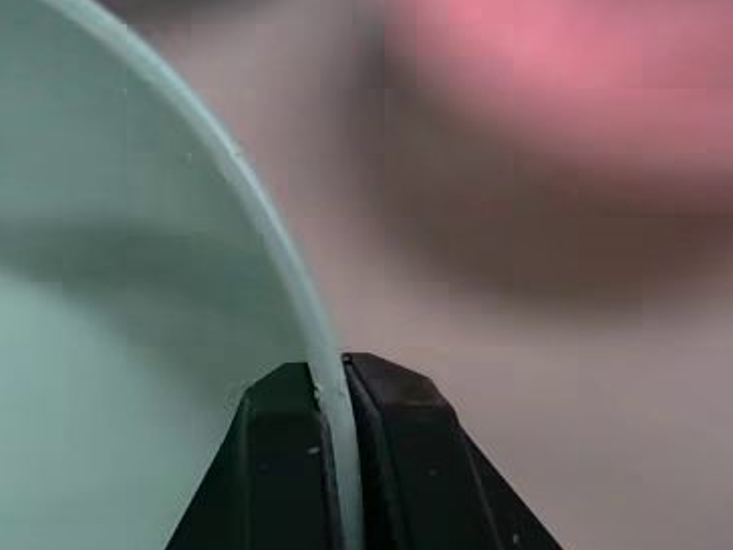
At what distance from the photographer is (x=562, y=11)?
0.736 feet

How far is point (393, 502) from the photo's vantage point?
0.067 meters

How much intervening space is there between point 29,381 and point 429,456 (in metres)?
0.074

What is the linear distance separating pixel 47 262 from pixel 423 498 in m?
0.073

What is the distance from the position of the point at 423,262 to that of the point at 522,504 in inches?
5.78

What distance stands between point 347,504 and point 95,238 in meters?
0.057

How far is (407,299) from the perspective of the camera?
21.3 cm

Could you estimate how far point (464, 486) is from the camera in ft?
0.224

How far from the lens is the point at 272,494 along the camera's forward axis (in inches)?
2.57

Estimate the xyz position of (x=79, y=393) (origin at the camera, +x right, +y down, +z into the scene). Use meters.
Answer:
(-0.043, 0.018, 0.115)

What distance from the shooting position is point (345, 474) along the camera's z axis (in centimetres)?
7.6

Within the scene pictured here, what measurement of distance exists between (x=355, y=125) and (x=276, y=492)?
7.08 inches

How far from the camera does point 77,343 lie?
115mm

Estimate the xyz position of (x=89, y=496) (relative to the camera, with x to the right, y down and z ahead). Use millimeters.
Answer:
(-41, 33, 114)

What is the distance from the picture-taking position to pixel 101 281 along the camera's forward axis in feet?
0.367

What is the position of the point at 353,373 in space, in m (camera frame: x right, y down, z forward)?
(-0.001, 0.010, 0.081)

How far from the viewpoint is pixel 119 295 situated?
111mm

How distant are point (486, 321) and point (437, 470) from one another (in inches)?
5.41
